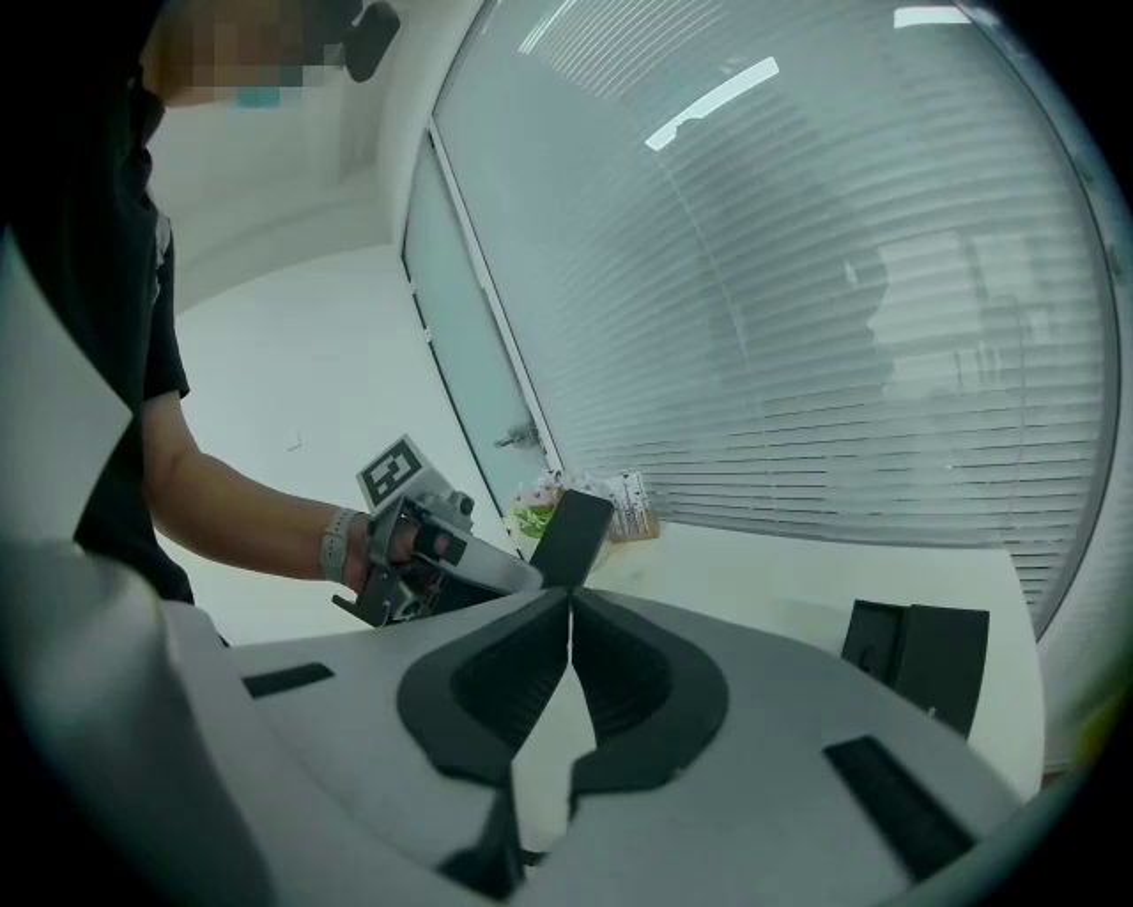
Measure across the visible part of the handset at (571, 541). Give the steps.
True size ≈ 4.5 cm
Edge pixels: (545, 528), (597, 554)
Size in pixels = sqrt((597 - 545)^2 + (554 - 528)^2) = 58 px
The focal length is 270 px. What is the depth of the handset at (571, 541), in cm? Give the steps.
Distance from the camera = focal length * true size / size in pixels = 270 * 4.5 / 58 = 20.9 cm
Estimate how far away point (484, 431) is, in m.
1.217
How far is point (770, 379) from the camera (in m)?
0.311
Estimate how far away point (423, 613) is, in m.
0.185
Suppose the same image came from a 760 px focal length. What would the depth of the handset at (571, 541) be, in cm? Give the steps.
Distance from the camera = focal length * true size / size in pixels = 760 * 4.5 / 58 = 59.0 cm
